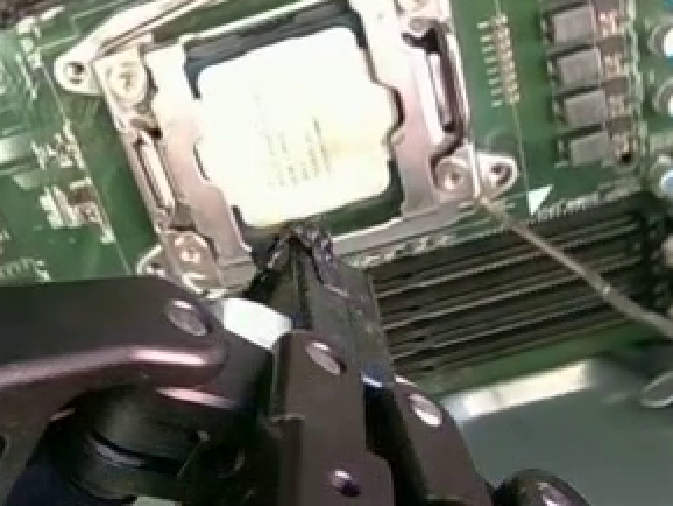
### distance from camera to pixel (75,38), in centimetres? Just the number.
22.3

### distance from camera to pixel (189,334), in centimetres? Just the number.
11.2

### distance from camera to pixel (22,82), in centimetres? Just the number.
22.6

### distance from camera to pixel (231,397), in centimetres? Just the number.
11.3

### distance from camera to pixel (585,299), in centimetres? Just the number.
26.5

### distance from camera to pixel (662,336), in centimetres? Just the number.
27.4

